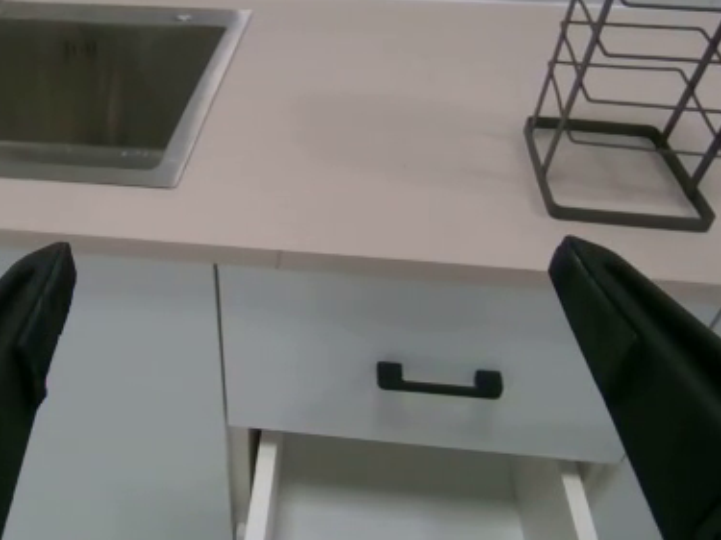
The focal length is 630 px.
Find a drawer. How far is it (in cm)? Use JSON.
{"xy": [393, 525], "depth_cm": 72.0}
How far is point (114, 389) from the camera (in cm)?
58.6
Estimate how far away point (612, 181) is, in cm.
51.2
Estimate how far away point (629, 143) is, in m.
0.559
